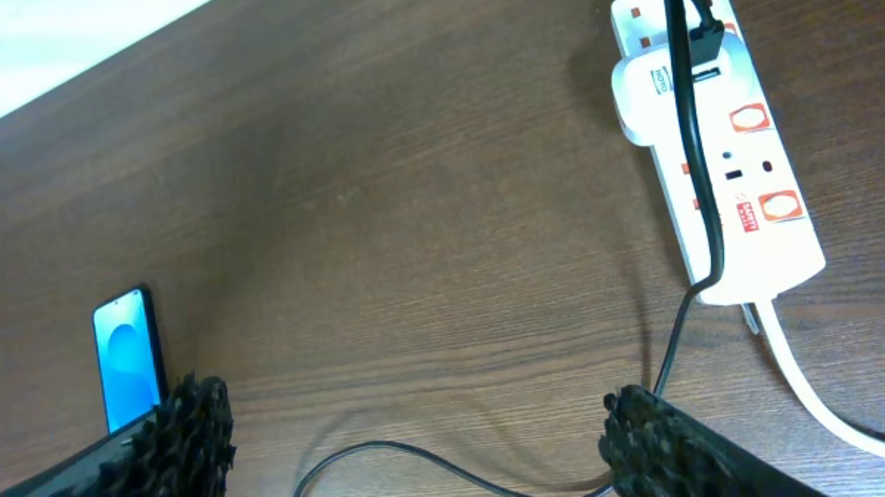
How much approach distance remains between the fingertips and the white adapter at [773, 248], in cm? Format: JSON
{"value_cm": 16.5}
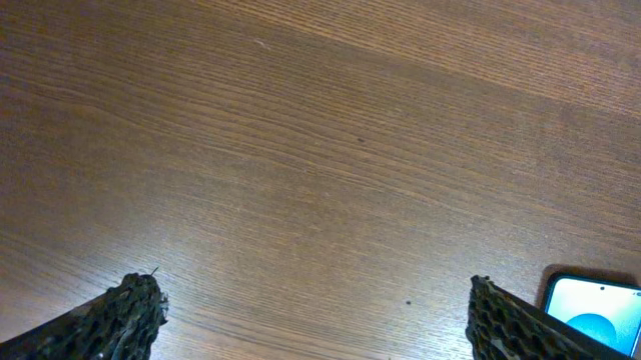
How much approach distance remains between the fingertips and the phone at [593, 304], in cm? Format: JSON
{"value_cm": 12.4}
